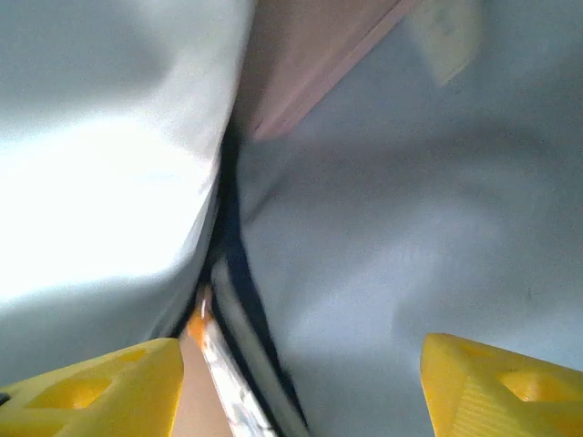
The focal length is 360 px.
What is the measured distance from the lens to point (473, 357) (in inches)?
2.95

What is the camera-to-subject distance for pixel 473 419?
2.64 inches

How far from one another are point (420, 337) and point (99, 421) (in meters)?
0.148

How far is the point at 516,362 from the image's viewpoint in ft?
0.234

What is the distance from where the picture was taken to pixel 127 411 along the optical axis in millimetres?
66

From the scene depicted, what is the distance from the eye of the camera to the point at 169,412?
0.283 ft

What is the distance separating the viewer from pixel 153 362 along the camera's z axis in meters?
0.078

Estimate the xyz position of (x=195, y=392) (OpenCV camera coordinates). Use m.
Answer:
(-0.178, 0.317, 0.665)

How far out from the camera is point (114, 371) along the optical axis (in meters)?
0.072

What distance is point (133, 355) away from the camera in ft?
0.263

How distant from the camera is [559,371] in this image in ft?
0.223

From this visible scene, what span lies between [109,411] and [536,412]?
70 mm

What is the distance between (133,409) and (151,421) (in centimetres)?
1.1

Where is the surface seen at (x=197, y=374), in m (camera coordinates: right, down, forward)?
(-0.176, 0.285, 0.670)

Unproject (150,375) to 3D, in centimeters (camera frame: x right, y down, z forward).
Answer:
(-3.0, 3.3, 7.6)
